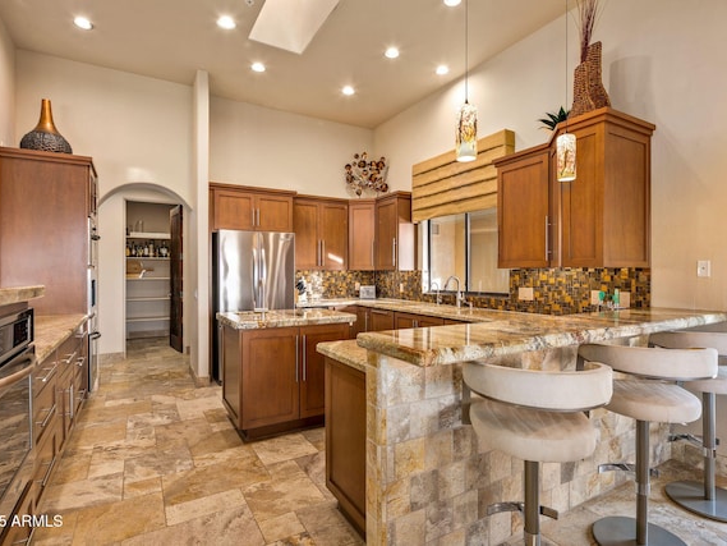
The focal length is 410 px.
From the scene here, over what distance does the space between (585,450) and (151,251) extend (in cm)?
829

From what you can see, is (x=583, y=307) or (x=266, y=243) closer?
(x=583, y=307)

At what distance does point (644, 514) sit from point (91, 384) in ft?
15.9

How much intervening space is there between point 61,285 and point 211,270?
1.48 metres

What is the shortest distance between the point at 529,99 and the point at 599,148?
1514 mm

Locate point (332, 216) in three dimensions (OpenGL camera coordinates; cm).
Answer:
(-44, 82, -596)

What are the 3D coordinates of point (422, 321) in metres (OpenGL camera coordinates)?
(0.61, -0.50, -4.17)

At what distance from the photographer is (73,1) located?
368 centimetres

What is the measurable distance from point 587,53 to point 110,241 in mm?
6285

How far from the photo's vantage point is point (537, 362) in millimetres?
2081

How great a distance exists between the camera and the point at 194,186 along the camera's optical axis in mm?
5182

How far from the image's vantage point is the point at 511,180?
3713mm

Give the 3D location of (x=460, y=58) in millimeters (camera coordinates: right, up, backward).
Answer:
(1068, 2350, -4437)

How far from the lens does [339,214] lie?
6.00 meters

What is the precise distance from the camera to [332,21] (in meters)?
3.84

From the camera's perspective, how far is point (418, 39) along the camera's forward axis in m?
4.06

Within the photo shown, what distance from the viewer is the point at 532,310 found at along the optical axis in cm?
391

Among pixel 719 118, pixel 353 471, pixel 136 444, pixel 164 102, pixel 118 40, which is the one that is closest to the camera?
pixel 353 471

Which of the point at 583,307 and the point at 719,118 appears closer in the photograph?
the point at 719,118

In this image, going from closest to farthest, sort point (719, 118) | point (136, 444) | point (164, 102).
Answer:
point (719, 118), point (136, 444), point (164, 102)

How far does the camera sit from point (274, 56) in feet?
14.7

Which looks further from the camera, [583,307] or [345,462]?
[583,307]

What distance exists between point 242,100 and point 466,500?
5.54m
